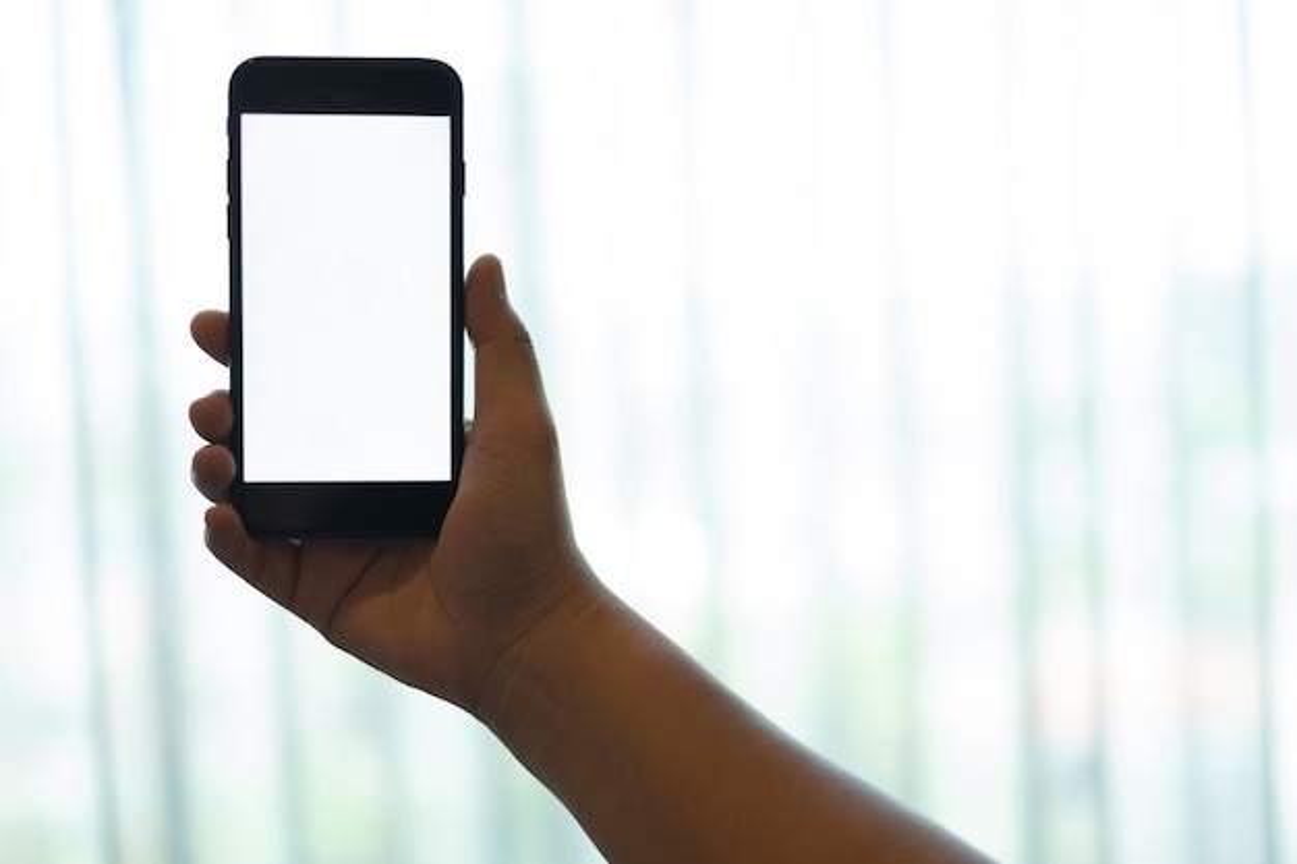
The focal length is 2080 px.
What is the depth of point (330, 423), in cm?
61.8
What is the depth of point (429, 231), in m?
0.621
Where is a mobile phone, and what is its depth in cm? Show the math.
Pixel: (344, 295)
Endpoints: (344, 59), (344, 535)
Span in the image = 535 - 59 = 476 px
Physical span ≈ 14.2 cm
Distance from the camera = focal length * physical span / span in the image = 2080 * 14.2 / 476 = 62.1 cm
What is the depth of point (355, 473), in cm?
61.0
